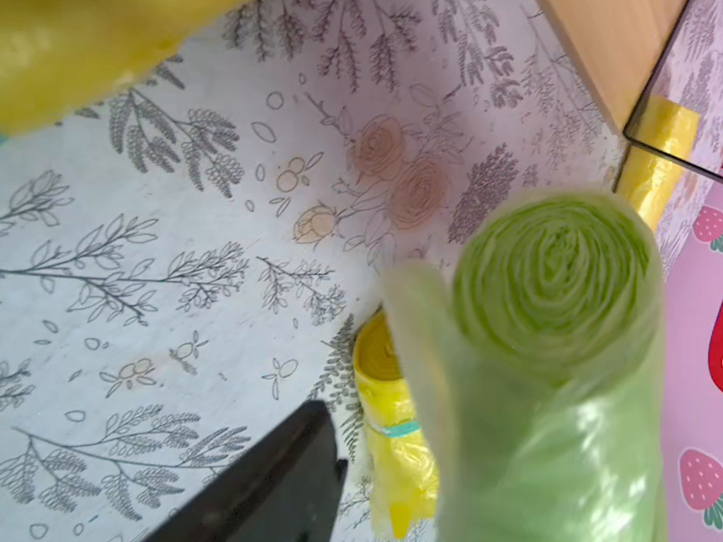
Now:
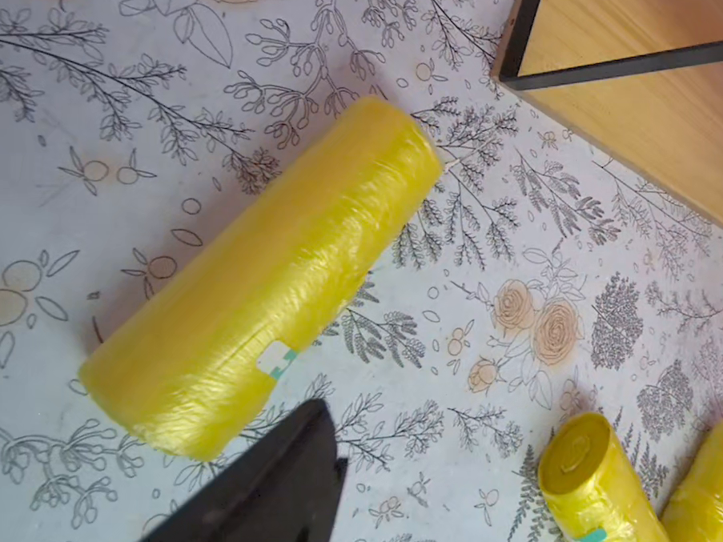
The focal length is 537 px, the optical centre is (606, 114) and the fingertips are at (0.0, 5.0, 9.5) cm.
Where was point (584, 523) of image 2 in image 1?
[398, 413]
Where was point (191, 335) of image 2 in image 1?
out of view
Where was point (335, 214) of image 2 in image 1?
out of view
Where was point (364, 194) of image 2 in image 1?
out of view
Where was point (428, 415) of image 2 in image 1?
[226, 261]
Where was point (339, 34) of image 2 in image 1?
out of view
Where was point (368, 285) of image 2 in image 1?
[174, 58]
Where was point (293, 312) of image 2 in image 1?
[12, 64]
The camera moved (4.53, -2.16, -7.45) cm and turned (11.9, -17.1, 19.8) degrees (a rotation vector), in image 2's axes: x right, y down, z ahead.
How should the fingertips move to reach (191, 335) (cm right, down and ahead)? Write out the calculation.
Same point in image 1: out of view, so can't triangulate
Depth ≈ 18.0 cm
Right of the camera ≈ -13.9 cm
Down from the camera ≈ 6.9 cm
From the fingertips = (right, down, depth) - fingertips = (-13.9, 6.9, 18.0) - (0.0, 5.0, 9.5) = (-13.9, 1.9, 8.5) cm
Would the fingertips close on that exact spot? no
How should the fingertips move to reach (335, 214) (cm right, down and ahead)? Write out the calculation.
Same point in image 1: out of view, so can't triangulate
Depth ≈ 21.2 cm
Right of the camera ≈ -10.6 cm
Down from the camera ≈ 3.6 cm
From the fingertips = (right, down, depth) - fingertips = (-10.6, 3.6, 21.2) - (0.0, 5.0, 9.5) = (-10.6, -1.4, 11.7) cm
Would the fingertips close on that exact spot? no
